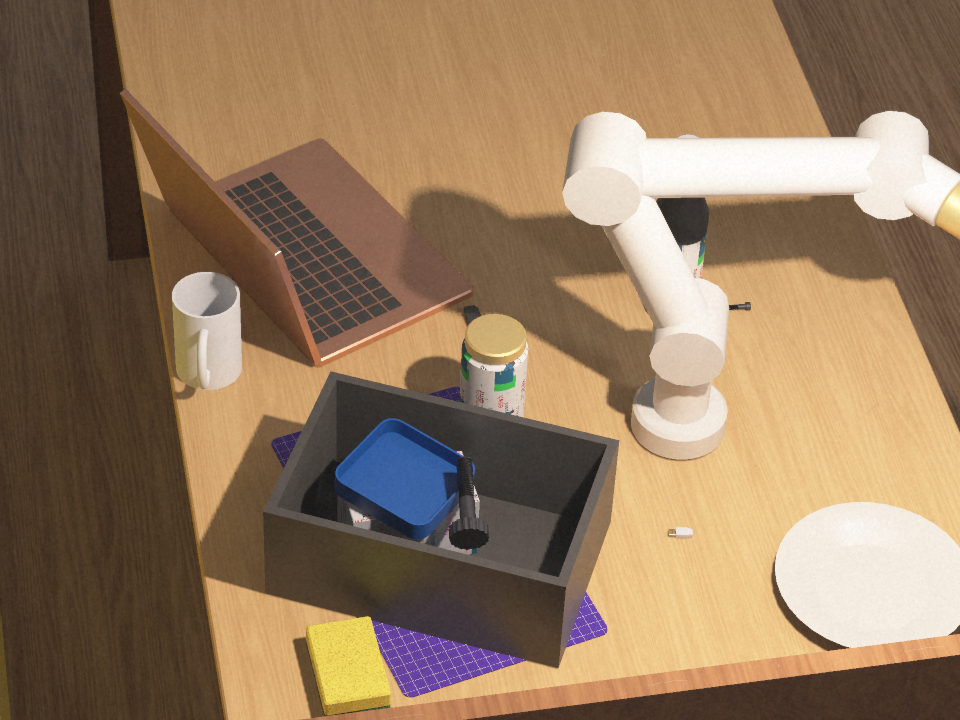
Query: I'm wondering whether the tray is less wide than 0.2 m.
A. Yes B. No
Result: A
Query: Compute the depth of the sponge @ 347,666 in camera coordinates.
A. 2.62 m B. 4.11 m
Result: A
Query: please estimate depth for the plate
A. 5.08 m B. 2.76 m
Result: B
